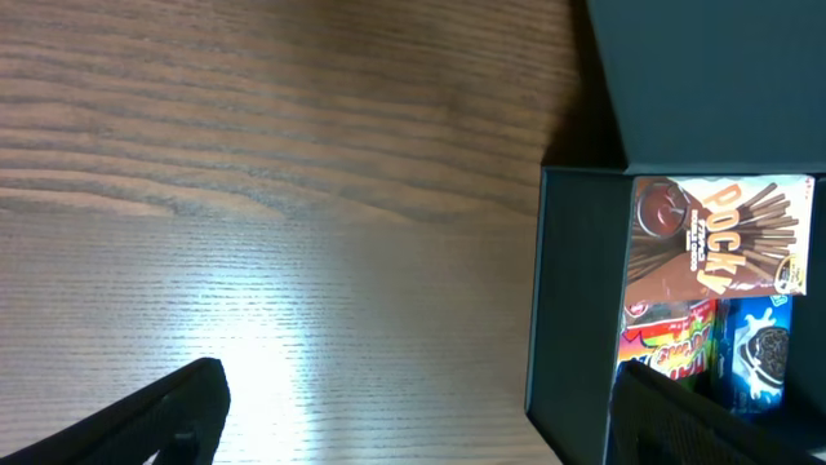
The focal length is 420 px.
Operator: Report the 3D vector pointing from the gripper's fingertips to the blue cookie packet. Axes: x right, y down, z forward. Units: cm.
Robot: (22.9, 3.1, 18.6)
